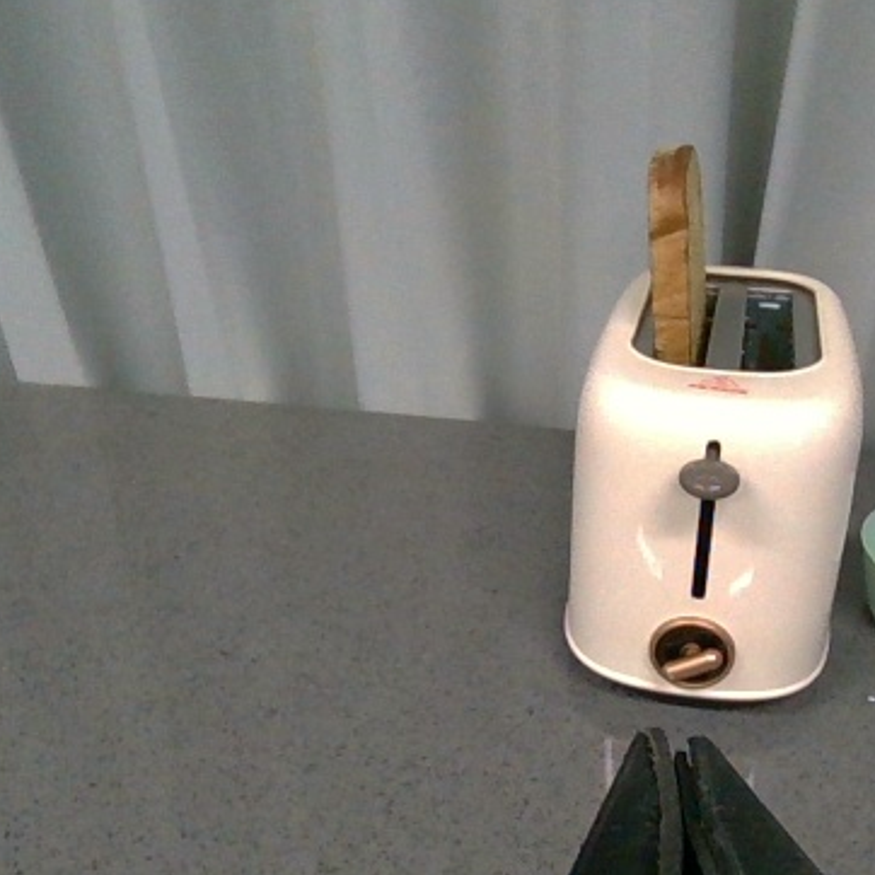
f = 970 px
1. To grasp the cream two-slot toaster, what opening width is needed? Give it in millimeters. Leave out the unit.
120
